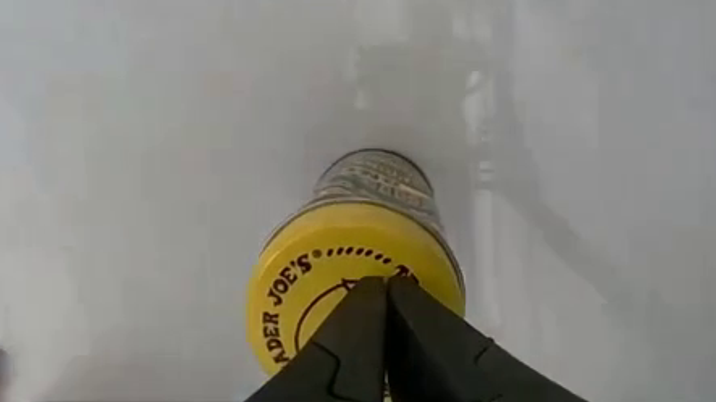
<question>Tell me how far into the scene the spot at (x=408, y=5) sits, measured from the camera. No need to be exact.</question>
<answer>19 cm</answer>
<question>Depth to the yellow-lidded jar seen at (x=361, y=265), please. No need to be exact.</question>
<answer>11 cm</answer>
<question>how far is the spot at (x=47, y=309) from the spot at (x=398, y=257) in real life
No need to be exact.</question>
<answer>20 cm</answer>
